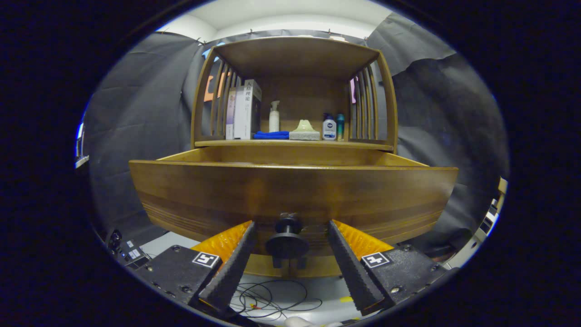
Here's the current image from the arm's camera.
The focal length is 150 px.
Between the spot at column 369, row 226 and the countertop stand books near column 244, row 111, the lens is nearest to the spot at column 369, row 226.
Of the spot at column 261, row 97 and the wooden drawer near column 290, row 191, the one in front from the camera's view is the wooden drawer near column 290, row 191.
The distance from the camera to the blue cloth near column 271, row 134 comes out to 0.515 m.
Between the pale sponge-like block near column 304, row 131 and the spot at column 250, row 187, the object deeper in the scene is the pale sponge-like block near column 304, row 131.
Of the spot at column 186, row 100 and the white spray bottle near column 274, row 117, the camera is farther from the spot at column 186, row 100.
